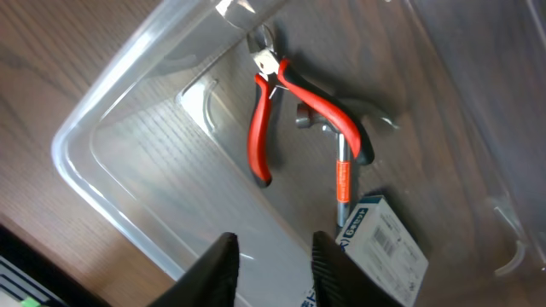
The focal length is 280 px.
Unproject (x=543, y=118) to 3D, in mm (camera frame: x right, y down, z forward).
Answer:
(177, -22, 178)

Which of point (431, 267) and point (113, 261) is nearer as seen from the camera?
point (431, 267)

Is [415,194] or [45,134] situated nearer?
[415,194]

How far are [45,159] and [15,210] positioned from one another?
0.09 metres

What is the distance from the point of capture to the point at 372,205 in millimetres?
203

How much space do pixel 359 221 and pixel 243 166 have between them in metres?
0.10

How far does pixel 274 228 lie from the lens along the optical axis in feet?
0.82

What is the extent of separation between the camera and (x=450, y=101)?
180 mm

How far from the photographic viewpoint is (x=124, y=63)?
0.20 meters

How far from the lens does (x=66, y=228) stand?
0.942 ft

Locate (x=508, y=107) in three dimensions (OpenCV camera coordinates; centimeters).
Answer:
(15.4, -2.9, 17.8)

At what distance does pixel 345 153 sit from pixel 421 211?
3.58 inches

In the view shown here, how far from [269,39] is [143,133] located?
0.407 feet

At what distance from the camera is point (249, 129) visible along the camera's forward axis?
0.675 feet

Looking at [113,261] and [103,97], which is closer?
[103,97]

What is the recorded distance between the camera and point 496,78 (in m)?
0.17

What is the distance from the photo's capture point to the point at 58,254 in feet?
1.01

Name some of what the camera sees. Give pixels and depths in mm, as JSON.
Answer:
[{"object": "box", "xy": [380, 247], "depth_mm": 192}]
